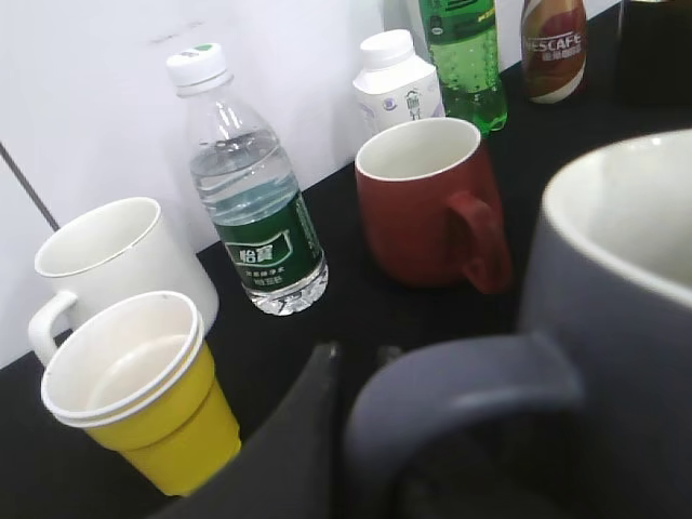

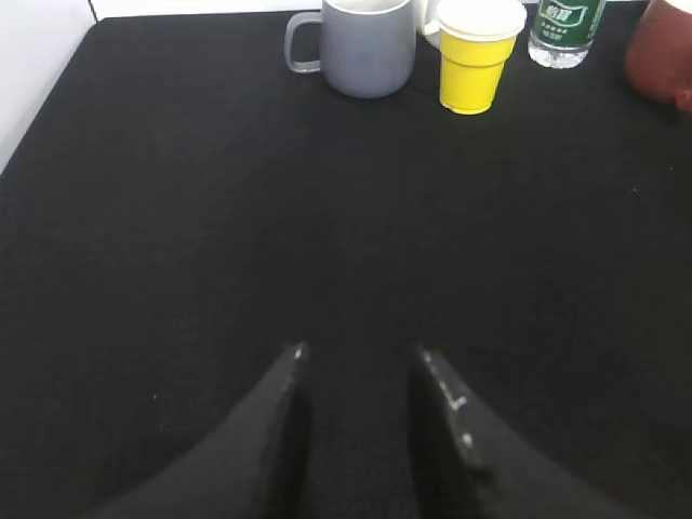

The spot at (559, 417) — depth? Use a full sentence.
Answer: The scene depth at the spot at (559, 417) is 28.1 cm.
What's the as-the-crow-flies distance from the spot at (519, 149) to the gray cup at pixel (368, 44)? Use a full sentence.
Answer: The real-world distance between the spot at (519, 149) and the gray cup at pixel (368, 44) is approximately 15.0 cm.
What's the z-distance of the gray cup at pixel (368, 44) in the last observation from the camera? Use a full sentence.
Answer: The gray cup at pixel (368, 44) in the last observation sits 43.8 cm from the camera.
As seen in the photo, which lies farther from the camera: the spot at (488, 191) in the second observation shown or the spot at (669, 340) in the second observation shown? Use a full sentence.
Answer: Comparing how far the spot at (488, 191) in the second observation shown and the spot at (669, 340) in the second observation shown are from the camera, the farther is the spot at (488, 191) in the second observation shown.
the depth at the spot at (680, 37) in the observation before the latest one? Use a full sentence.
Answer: The scene depth at the spot at (680, 37) in the observation before the latest one is 41.3 cm.
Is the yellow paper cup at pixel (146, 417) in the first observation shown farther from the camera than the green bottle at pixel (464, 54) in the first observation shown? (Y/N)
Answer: N
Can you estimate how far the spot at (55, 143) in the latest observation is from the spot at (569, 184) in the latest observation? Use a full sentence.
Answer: The Euclidean distance from the spot at (569, 184) in the latest observation to the spot at (55, 143) in the latest observation measures 41.5 cm.
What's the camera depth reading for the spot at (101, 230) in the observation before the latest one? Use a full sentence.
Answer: Along the camera's viewing axis, the spot at (101, 230) in the observation before the latest one is 35.4 cm out.
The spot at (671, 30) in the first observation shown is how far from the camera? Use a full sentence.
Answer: The picture puts the spot at (671, 30) in the first observation shown at a depth of 41.5 cm.
